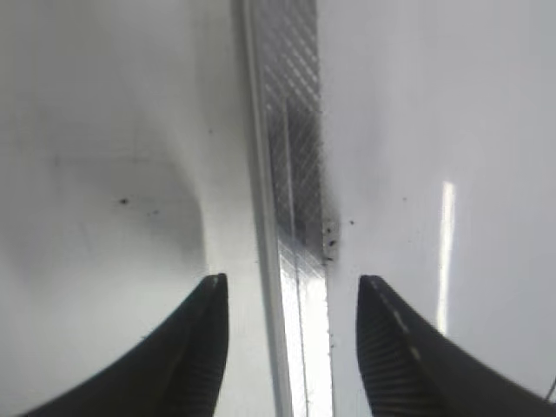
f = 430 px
### At what distance from the camera does the point at [30, 61] appear?
a. 10.1 centimeters
b. 14.2 centimeters
c. 7.2 centimeters
d. 20.0 centimeters
a. 10.1 centimeters

### State how much farther from the camera the point at [533, 298] is than the point at [325, 145].
a. 2.2 centimeters
b. 4.8 centimeters
b. 4.8 centimeters

### what is distance of the point at [548, 40] to the camera
a. 9.1 centimeters
b. 13.6 centimeters
b. 13.6 centimeters

### Compute the depth of the point at [268, 95] in camera coordinates.
a. 11.7 centimeters
b. 6.1 centimeters
c. 22.6 centimeters
a. 11.7 centimeters

